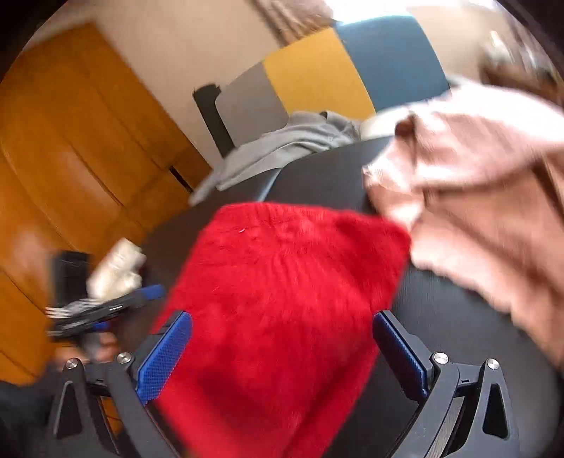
depth of point (365, 210):
257 mm
farther one between point (122, 287) and point (246, 137):
Point (246, 137)
depth reading for point (182, 93):
1112 mm
point (165, 108) z-depth:
1220 mm
point (175, 80) camera distance:
1031 mm
camera range to point (129, 142):
1013 mm
point-to-point distance point (122, 287)–point (365, 210):
592 mm
